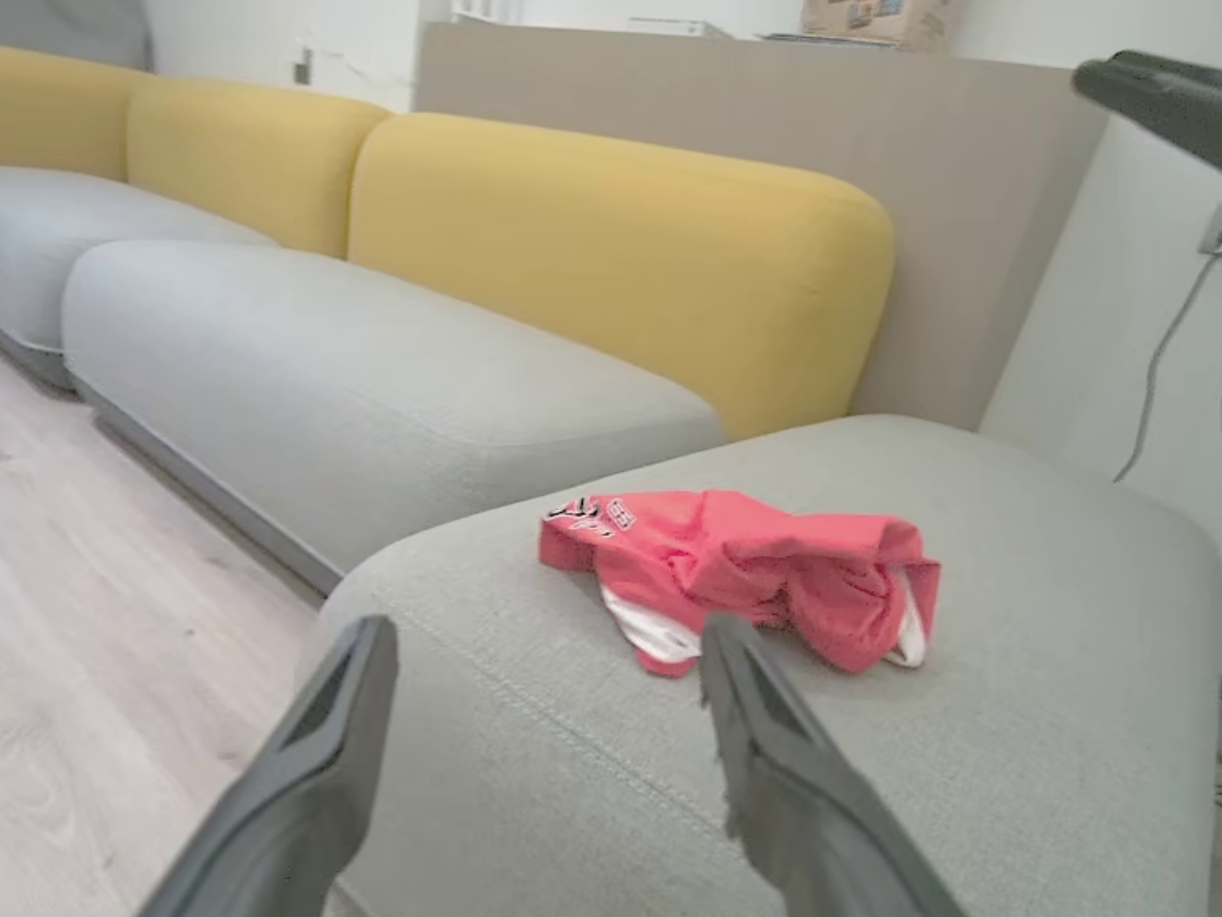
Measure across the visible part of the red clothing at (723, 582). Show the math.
Actual size ≈ 20.4 cm
Edges: (602, 585), (939, 577)
Size in pixels = √((939 - 602)² + (585 - 577)²) = 337 px
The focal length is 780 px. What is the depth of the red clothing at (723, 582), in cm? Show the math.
Distance from the camera = focal length × actual size / size in pixels = 780 × 20.4 / 337 = 47.2 cm
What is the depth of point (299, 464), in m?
0.985
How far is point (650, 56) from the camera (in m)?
1.507
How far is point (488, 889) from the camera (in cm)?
44.7
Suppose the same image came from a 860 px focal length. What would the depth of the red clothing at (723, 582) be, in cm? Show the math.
Distance from the camera = focal length × actual size / size in pixels = 860 × 20.4 / 337 = 52.1 cm
